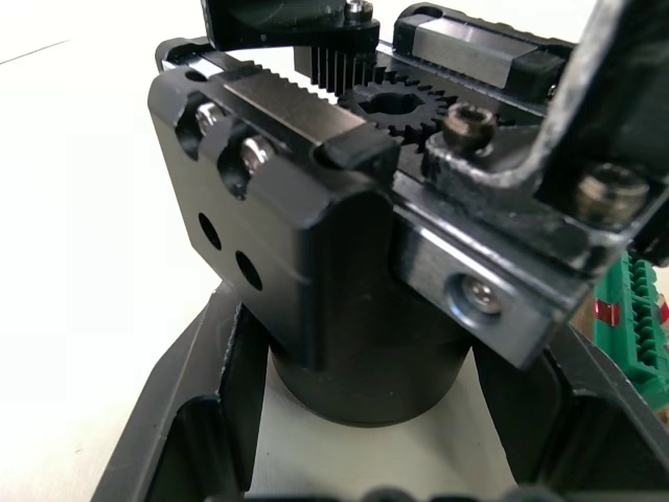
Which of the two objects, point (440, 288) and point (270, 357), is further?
point (270, 357)

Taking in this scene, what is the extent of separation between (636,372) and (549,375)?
0.036 metres

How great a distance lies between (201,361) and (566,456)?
0.186 ft

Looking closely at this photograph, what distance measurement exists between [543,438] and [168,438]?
0.179ft

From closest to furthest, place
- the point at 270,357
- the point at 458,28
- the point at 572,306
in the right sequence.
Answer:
the point at 572,306, the point at 458,28, the point at 270,357

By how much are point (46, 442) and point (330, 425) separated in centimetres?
5.6

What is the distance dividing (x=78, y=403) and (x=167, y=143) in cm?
6.0

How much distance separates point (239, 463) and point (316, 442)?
2.5 centimetres

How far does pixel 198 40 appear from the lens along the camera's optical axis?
0.229 ft

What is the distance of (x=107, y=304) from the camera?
10.2 cm

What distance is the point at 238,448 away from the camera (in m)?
0.063

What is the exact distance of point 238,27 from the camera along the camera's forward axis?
2.55 inches

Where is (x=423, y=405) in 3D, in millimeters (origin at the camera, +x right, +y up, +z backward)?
(19, -32, -85)

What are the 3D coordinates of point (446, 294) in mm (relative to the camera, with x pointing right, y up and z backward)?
(14, -6, -52)

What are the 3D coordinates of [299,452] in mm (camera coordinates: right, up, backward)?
(-7, -42, -84)

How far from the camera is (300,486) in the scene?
0.080 metres

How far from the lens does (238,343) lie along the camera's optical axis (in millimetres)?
64

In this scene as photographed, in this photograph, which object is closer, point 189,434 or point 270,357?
point 189,434

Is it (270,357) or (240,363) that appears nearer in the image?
(240,363)

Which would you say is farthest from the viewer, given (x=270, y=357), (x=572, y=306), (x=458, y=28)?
(x=270, y=357)

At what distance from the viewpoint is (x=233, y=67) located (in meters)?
0.064

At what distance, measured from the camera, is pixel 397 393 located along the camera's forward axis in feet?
0.247

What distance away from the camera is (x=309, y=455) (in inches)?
3.30
